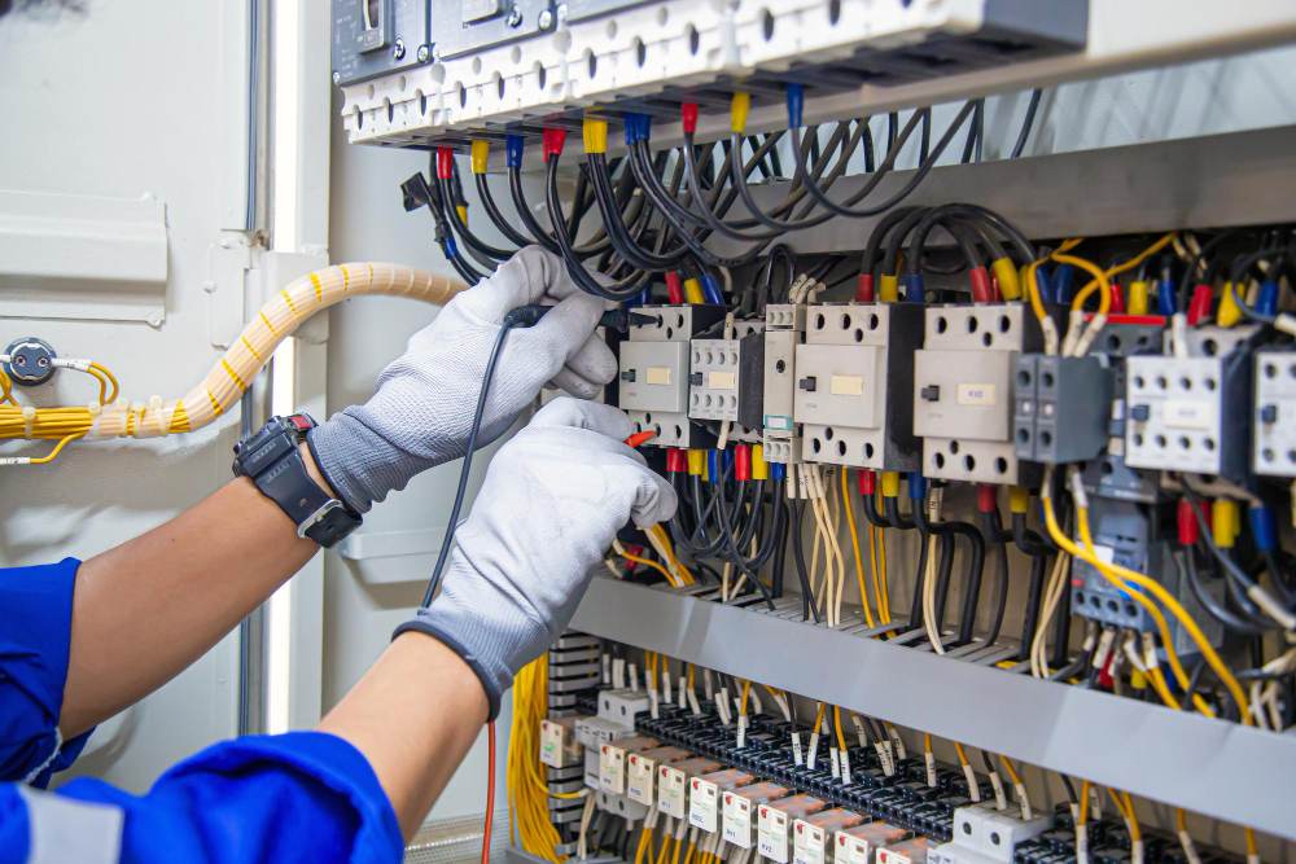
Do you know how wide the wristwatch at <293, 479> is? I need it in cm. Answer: 5.0 cm
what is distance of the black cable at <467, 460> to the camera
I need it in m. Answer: 1.019 m
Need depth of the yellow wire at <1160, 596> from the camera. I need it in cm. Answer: 86.2 cm
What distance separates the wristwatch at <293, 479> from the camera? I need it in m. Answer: 1.034 m
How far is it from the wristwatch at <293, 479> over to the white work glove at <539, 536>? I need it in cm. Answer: 18.8 cm
